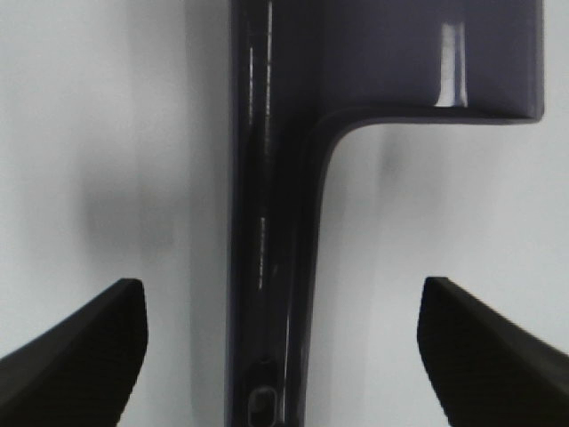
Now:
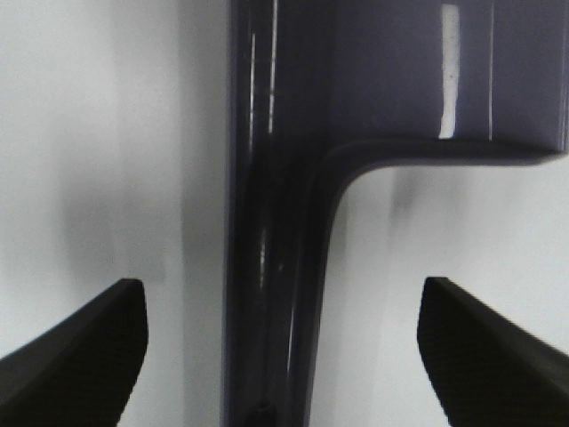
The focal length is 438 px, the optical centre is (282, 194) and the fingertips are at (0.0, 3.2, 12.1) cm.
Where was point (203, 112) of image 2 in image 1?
[206, 90]
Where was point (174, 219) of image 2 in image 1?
[182, 201]
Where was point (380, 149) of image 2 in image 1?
[367, 111]
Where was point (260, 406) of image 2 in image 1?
[262, 359]
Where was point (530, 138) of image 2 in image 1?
[503, 104]
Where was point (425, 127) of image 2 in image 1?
[408, 95]
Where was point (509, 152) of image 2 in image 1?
[488, 117]
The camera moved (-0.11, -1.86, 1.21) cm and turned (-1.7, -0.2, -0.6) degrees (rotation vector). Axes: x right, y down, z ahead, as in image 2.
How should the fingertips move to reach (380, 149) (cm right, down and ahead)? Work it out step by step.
Match in image 1: (367, 111)
Lens distortion: small
Corrected for the turn = (367, 111) rotated by (1.7, 0.2, 0.6) degrees = (370, 98)
Disparity in y = 98 - 149 = -51 px
Pixels from centre = 98 - 194 = -96 px
Depth = (focal length × move down - pixels from centre × move ahead) / disparity = (438 × (-1.86) - (-96) × 1.21) / (-51) = (-814.68 - (-116.16)) / (-51) = -698.52 / (-51) = 13.7 cm
Right of the camera = (x - centre x) × depth / focal length = (380 - 282) × 13.7 / 438 = 3.1 cm
Down from the camera = (y - centre y) × depth / focal length = (149 - 194) × 13.7 / 438 = -1.4 cm
From the fingertips = (right, down, depth) - fingertips = (3.1, -1.4, 13.7) - (0.0, 3.2, 12.1) = (3.1, -4.6, 1.6) cm
Between the fingers? no
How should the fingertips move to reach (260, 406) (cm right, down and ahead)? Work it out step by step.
Match in image 1: (262, 359)
Lens distortion: small
Corrected for the turn = (262, 359) rotated by (1.7, 0.2, 0.6) degrees = (262, 344)
Disparity in y = 344 - 406 = -62 px
Pixels from centre = 344 - 194 = 150 px
Depth = (focal length × move down - pixels from centre × move ahead) / disparity = (438 × (-1.86) - 150 × 1.21) / (-62) = (-814.68 - 181.5) / (-62) = -996.18 / (-62) = 16.1 cm
Right of the camera = (x - centre x) × depth / focal length = (260 - 282) × 16.1 / 438 = -0.8 cm
Down from the camera = (y - centre y) × depth / focal length = (406 - 194) × 16.1 / 438 = 7.8 cm
From the fingertips = (right, down, depth) - fingertips = (-0.8, 7.8, 16.1) - (0.0, 3.2, 12.1) = (-0.8, 4.6, 4.0) cm
Between the fingers? no
